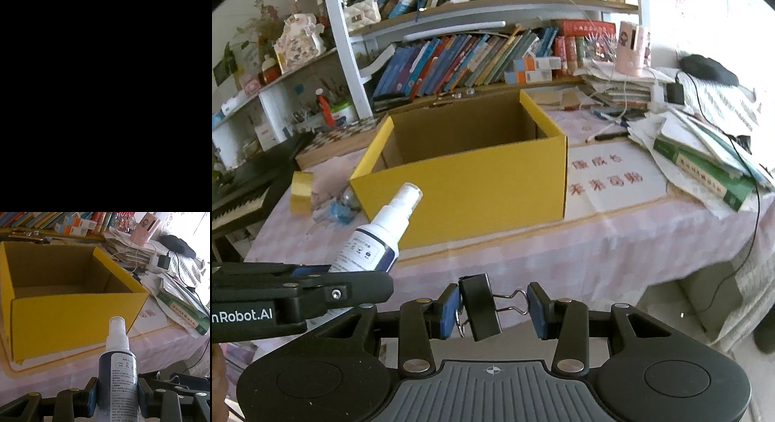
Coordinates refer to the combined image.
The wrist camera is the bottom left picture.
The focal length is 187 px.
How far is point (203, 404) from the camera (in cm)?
7.9
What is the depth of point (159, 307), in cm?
57.9
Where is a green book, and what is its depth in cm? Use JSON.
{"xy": [186, 317], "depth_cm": 57.6}
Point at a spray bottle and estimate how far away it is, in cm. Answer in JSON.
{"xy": [118, 372], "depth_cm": 13.6}
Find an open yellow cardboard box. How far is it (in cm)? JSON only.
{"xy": [71, 312], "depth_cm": 25.5}
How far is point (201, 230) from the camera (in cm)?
155.0
